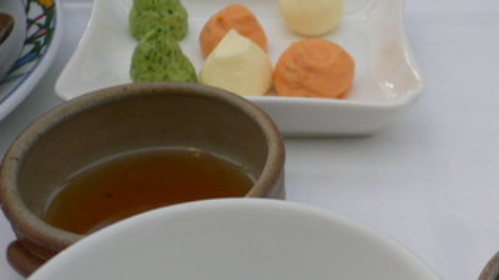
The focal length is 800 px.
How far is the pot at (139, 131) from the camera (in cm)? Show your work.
Endpoints: (0, 204), (273, 120)
Real size ≈ 10.3 cm
Size in the image = √((273 - 0)² + (204 - 120)²) = 286 px
Depth = focal length · real size / size in the image = 800 · 10.3 / 286 = 28.8 cm
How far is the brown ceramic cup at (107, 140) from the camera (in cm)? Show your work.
Endpoints: (0, 202), (272, 119)
Real size ≈ 10.3 cm
Size in the image = √((272 - 0)² + (202 - 119)²) = 284 px
Depth = focal length · real size / size in the image = 800 · 10.3 / 284 = 29.0 cm
